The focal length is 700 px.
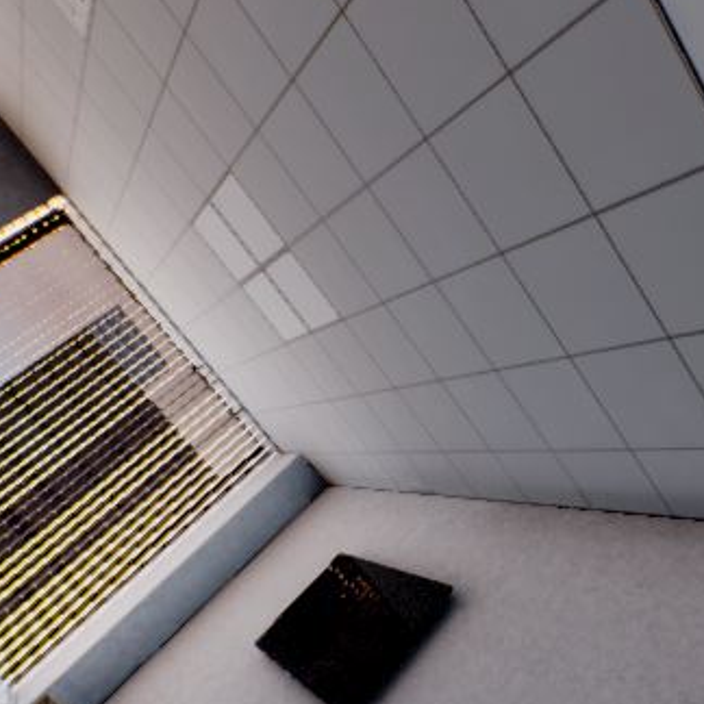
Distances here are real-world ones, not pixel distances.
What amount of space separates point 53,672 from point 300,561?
2206 mm

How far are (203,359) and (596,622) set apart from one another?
476cm

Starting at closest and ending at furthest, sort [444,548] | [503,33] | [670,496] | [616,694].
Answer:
[503,33] → [616,694] → [670,496] → [444,548]

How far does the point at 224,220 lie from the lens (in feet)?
14.2

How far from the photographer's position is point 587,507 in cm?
335

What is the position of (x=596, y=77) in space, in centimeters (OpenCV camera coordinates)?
(68, -75, 192)

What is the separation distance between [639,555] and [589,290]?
1228 millimetres

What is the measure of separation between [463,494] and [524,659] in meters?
1.64

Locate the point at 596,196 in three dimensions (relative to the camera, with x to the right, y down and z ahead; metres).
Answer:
(0.77, -0.48, 2.16)

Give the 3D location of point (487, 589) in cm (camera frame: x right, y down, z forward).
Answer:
(69, 120, 335)

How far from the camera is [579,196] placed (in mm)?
2213

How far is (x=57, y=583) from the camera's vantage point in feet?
187

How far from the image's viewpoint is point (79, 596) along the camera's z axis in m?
57.4

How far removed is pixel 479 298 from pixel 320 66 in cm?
109

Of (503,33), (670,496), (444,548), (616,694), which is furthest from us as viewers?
(444,548)

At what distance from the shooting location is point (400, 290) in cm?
336

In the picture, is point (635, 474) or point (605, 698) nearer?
point (605, 698)

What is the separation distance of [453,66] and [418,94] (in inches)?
8.4

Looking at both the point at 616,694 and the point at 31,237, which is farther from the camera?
the point at 31,237

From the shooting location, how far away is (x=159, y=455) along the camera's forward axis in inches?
2421

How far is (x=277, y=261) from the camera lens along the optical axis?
4.17 metres

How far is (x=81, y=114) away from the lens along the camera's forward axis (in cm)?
491
